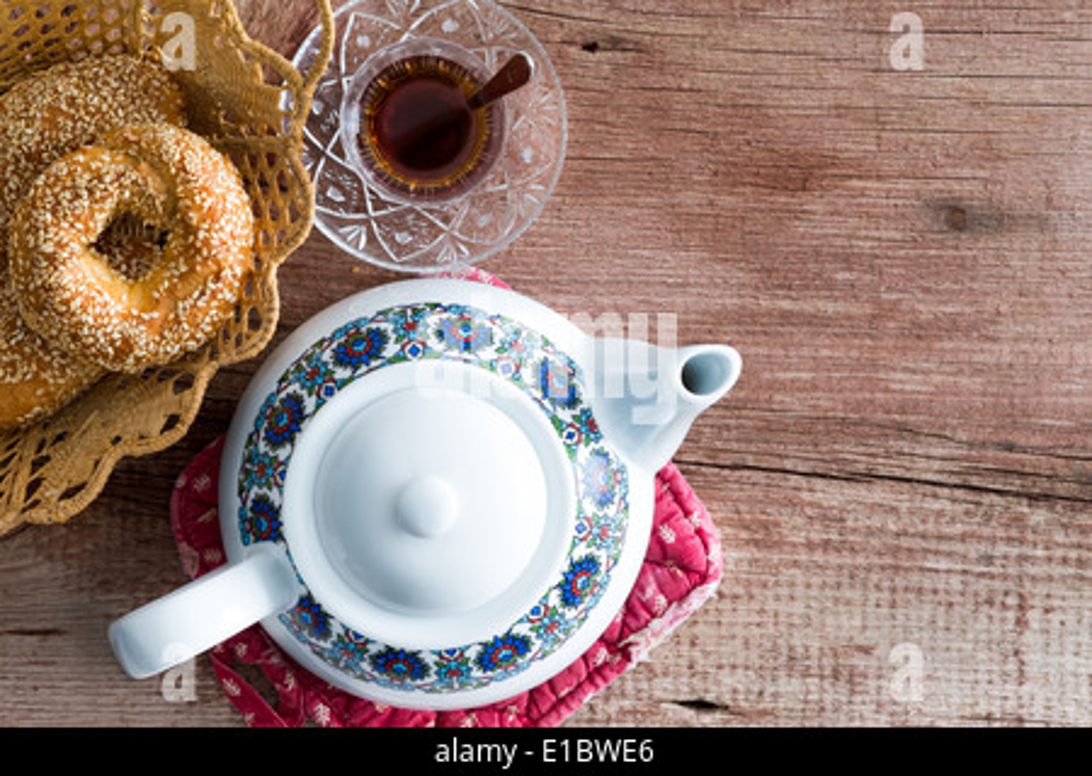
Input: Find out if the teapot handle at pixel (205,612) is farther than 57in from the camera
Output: no
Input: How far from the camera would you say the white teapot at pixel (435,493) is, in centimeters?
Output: 58.0
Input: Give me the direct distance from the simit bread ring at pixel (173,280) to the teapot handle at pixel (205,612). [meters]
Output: 0.125
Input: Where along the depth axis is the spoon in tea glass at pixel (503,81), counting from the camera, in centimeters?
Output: 69.8
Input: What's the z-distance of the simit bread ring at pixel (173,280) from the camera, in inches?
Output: 24.7
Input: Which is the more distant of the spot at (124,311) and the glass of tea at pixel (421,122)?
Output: glass of tea at pixel (421,122)
